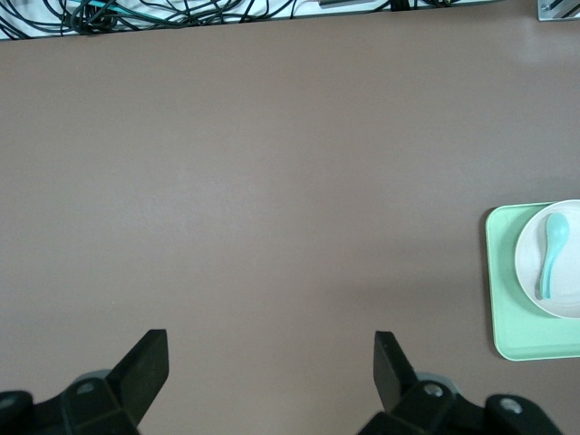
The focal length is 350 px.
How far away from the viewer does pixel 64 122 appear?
2.034 ft

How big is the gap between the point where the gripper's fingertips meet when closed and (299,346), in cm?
47.1

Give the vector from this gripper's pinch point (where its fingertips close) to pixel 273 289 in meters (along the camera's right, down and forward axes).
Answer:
(-0.024, 0.056, 0.445)

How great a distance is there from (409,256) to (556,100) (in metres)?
0.372

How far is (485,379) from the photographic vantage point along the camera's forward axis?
60.1cm

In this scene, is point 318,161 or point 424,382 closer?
point 424,382

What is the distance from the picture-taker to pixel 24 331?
2.030 feet

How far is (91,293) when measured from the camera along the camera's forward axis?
617mm

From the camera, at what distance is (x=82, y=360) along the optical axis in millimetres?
616

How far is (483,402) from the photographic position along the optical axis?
60.0 centimetres

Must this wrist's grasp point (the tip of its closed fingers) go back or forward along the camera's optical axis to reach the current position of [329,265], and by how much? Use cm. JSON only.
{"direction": "forward", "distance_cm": 44.4}

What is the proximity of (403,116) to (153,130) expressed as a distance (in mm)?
439

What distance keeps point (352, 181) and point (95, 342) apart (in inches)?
21.01

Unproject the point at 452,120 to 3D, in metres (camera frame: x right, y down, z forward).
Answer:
(0.277, -0.174, 0.606)

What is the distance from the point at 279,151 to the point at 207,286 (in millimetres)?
266

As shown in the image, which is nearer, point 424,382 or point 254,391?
point 424,382

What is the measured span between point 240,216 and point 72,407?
52.0 cm

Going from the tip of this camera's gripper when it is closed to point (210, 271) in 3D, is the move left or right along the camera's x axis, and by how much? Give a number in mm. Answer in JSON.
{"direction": "left", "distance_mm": 133}

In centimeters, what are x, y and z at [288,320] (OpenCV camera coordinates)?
(-0.7, 17.2, 60.9)

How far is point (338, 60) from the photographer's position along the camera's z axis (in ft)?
2.005

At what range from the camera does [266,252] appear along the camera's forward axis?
2.002ft

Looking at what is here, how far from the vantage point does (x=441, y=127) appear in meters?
0.606

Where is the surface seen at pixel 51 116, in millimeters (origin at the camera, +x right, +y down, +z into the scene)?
(-431, -187, 621)

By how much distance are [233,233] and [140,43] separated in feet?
1.233

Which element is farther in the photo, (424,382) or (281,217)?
(281,217)
